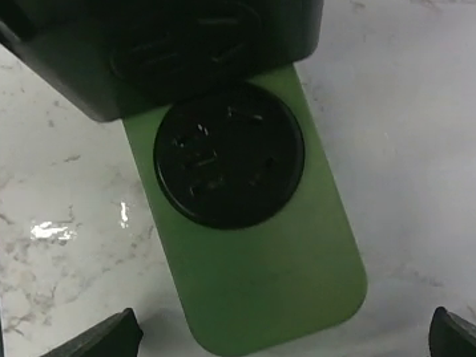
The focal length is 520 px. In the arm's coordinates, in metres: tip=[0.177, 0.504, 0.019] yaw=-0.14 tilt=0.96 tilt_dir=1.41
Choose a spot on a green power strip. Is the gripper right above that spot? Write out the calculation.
Green power strip: pixel (281, 280)
Where the gripper would land: (282, 328)
Error right in the picture ≈ -0.001 m
Error up in the picture ≈ 0.012 m
Picture right, in the arm's axes = (cos(yaw), sin(yaw)) = (cos(-0.14), sin(-0.14)) = (0.990, -0.140)
Picture up, in the arm's axes = (-sin(yaw), cos(yaw)) = (0.140, 0.990)
Move = error right × picture right + error up × picture up = -0.001 × (0.990, -0.140) + 0.012 × (0.140, 0.990) = (0.001, 0.012) m
Target = tip + move = (0.177, 0.504) + (0.001, 0.012) = (0.178, 0.516) m
Length of the move = √(0.001² + 0.012²) = 0.012 m
Lined up (within 0.02 m)? 0.012 < 0.02, so yes
